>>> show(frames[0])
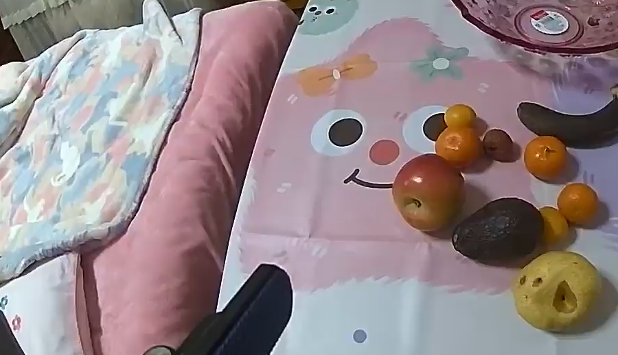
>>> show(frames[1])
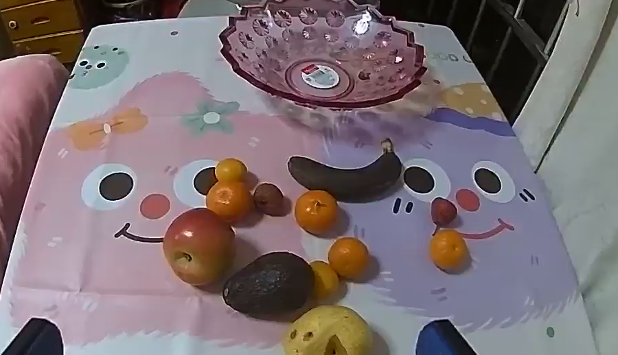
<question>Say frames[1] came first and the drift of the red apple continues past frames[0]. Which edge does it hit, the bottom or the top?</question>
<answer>the top</answer>
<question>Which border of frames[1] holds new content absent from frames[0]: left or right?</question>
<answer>right</answer>
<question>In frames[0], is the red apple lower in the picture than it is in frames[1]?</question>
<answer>no</answer>
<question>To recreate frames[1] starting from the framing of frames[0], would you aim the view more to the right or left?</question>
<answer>right</answer>
